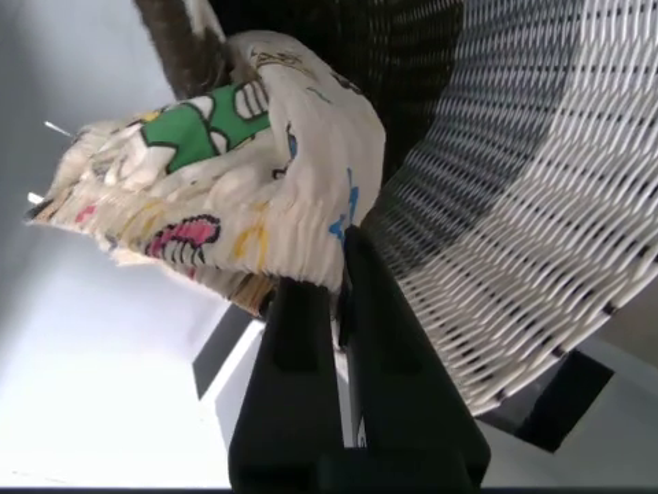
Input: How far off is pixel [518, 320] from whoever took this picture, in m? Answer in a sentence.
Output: Pixel [518, 320] has a depth from the camera of 0.313 meters.
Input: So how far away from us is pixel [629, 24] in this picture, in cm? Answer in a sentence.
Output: From where the picture was taken, pixel [629, 24] is about 32.4 centimeters away.
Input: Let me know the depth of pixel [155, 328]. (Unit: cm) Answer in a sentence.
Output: From the lens, pixel [155, 328] is about 65.0 centimeters away.
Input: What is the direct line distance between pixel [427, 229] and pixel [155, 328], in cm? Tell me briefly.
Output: Straight-line distance, pixel [427, 229] to pixel [155, 328]: 44.0 centimeters.
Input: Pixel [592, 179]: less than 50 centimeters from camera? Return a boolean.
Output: True
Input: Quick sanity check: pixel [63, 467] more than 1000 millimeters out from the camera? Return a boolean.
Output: False
